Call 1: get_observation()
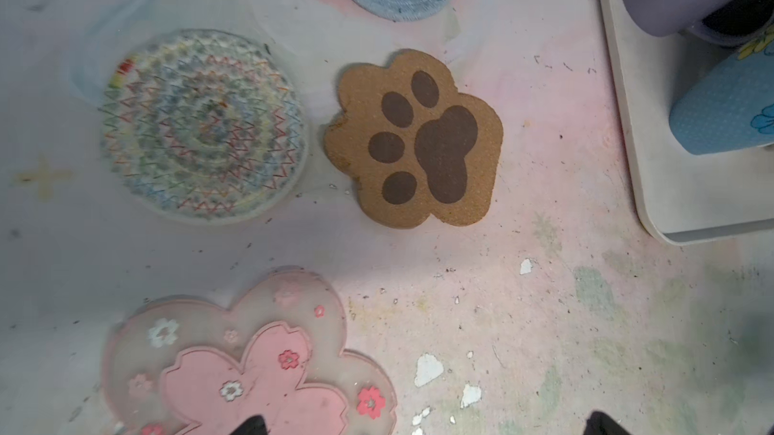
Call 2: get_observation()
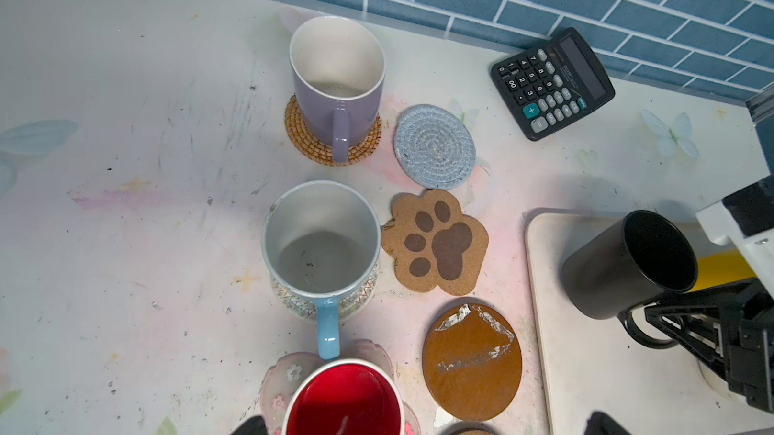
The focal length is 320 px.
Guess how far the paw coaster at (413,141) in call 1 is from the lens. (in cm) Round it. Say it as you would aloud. Twenty-two centimetres
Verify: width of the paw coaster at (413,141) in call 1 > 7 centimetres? Yep
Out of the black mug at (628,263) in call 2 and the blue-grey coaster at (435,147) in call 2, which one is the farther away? The blue-grey coaster
